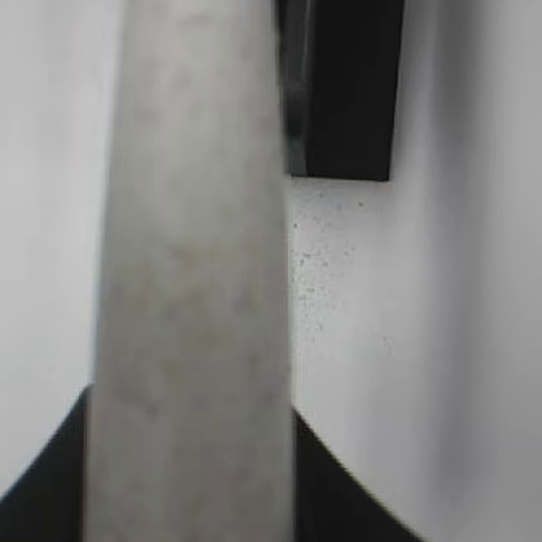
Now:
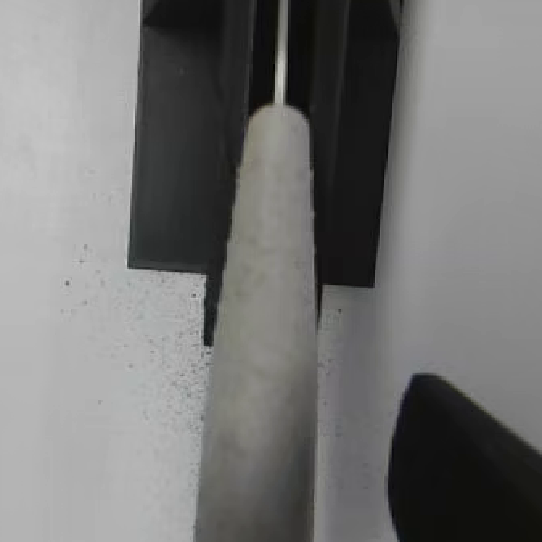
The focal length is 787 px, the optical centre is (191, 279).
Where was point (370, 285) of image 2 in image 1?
[386, 178]
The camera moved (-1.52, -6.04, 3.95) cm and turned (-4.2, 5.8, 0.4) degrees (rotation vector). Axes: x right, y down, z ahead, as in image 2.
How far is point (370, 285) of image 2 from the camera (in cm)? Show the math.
Same point in image 1: (386, 178)
Lens distortion: small
With the camera's turn undone = (386, 178) rotated by (4.2, -5.8, -0.4) degrees = (304, 120)
Shift in y = 120 - 285 = -165 px
Pixels from centre = 120 - 279 = -159 px
Depth = (focal length * move down - pixels from centre * move ahead) / shift = (787 * (-6.04) - (-159) * 3.95) / (-165) = (-4753.48 - (-628.05)) / (-165) = -4125.43 / (-165) = 25.0 cm
